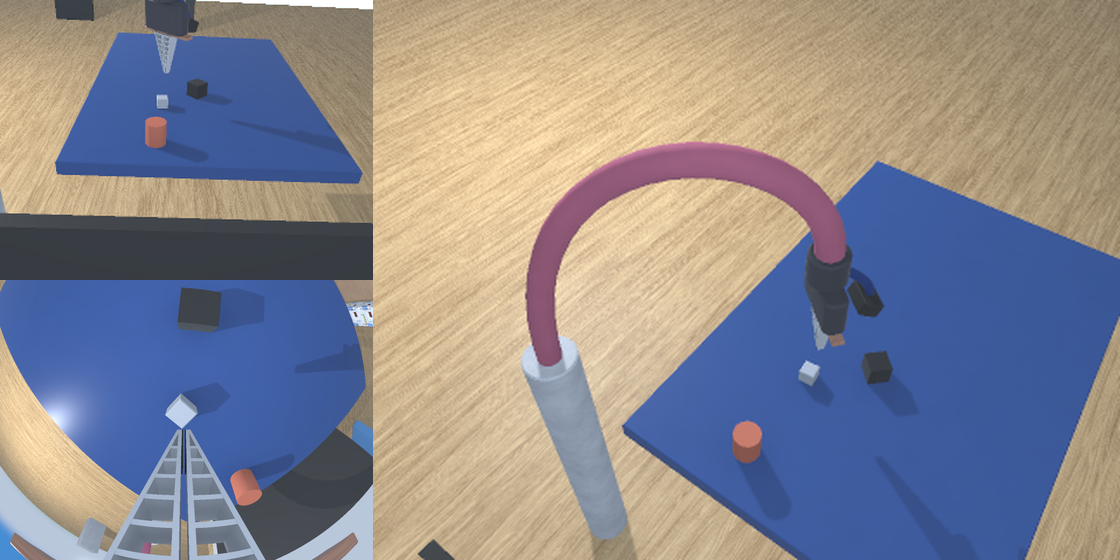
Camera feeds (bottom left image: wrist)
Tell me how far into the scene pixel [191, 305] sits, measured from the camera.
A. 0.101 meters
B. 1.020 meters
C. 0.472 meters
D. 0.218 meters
A
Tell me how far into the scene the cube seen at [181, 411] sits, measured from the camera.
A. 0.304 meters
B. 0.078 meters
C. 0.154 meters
C
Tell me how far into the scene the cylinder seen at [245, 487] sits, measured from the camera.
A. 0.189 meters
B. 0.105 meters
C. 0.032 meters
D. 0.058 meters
A
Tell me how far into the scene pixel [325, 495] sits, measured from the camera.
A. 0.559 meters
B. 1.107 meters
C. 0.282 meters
C
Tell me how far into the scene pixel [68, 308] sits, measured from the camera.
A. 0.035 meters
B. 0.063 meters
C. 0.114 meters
C
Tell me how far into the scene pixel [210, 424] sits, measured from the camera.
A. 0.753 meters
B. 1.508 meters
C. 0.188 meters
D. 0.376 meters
C
